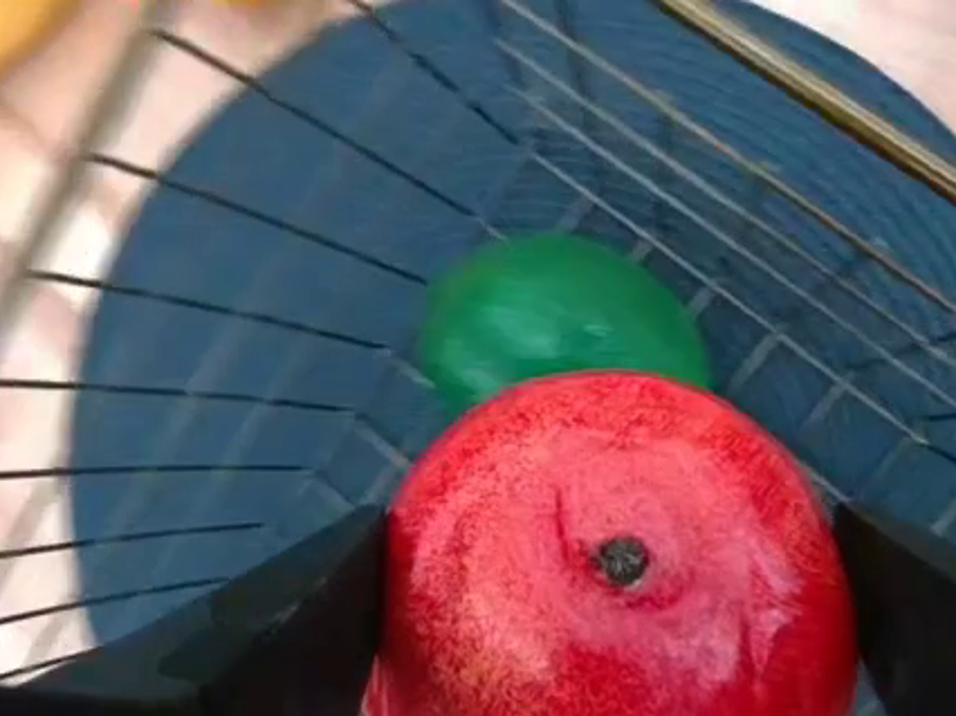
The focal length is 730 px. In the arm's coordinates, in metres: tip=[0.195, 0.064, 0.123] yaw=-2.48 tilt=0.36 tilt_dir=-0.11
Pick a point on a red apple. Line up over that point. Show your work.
Red apple: pixel (613, 593)
Going straight down, the gripper lands at: (607, 530)
Offset right in the picture ≈ 0.005 m
Offset up in the picture ≈ -0.002 m
Picture right, in the arm's axes = (cos(yaw), sin(yaw)) = (cos(-2.48), sin(-2.48)) = (-0.789, -0.614)
Picture up, in the arm's axes = (-sin(yaw), cos(yaw)) = (0.614, -0.789)
Move = offset right × picture right + offset up × picture up = 0.005 × (-0.789, -0.614) + (-0.002) × (0.614, -0.789) = (-0.005, -0.001) m
New position = tip + move = (0.195, 0.064) + (-0.005, -0.001) = (0.190, 0.063) m
Distance to move = √((-0.005)² + (-0.001)²) = 0.005 m
Already lined up (within 0.02 m)? 0.005 < 0.02, so yes
